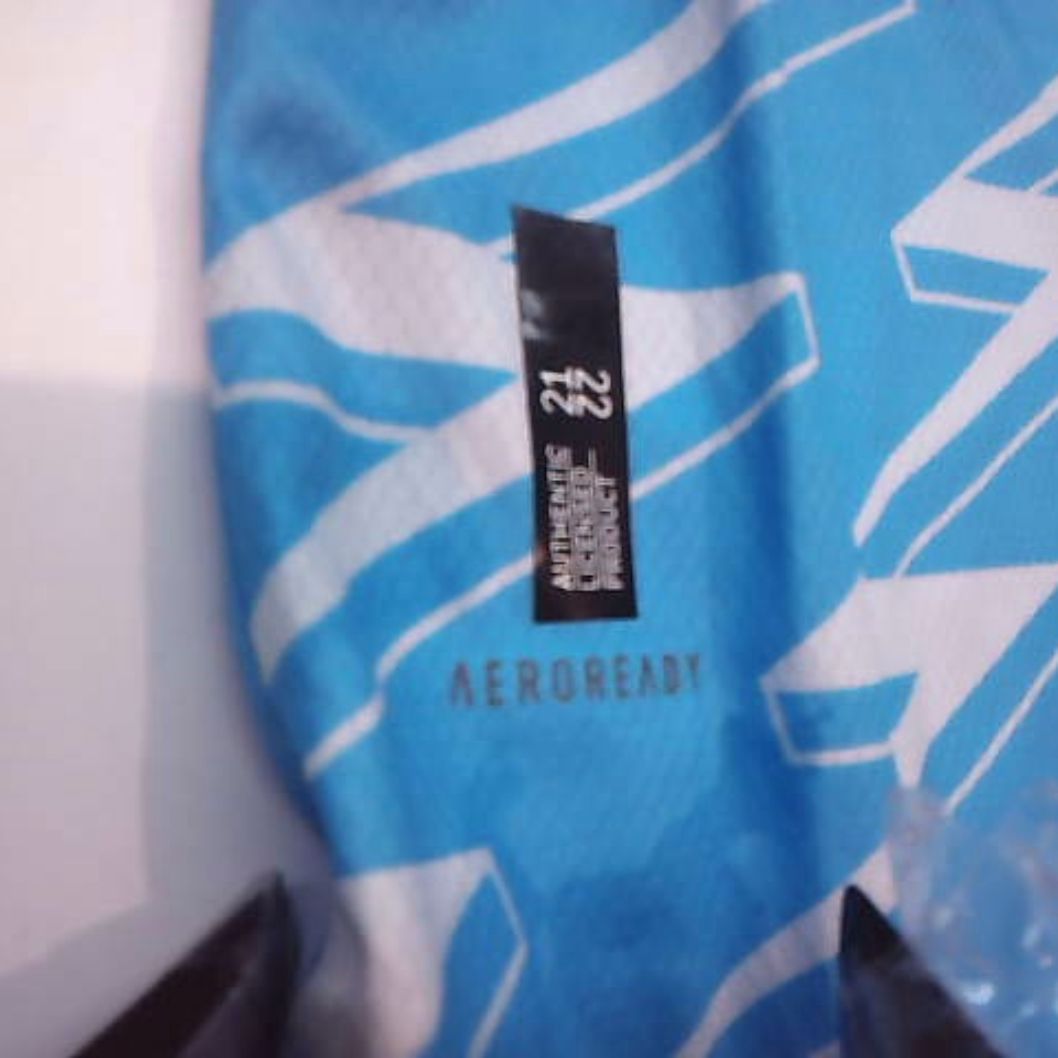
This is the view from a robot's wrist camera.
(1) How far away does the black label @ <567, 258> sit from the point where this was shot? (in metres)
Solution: 0.122 metres.
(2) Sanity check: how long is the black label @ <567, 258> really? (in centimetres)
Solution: 4.9 centimetres.
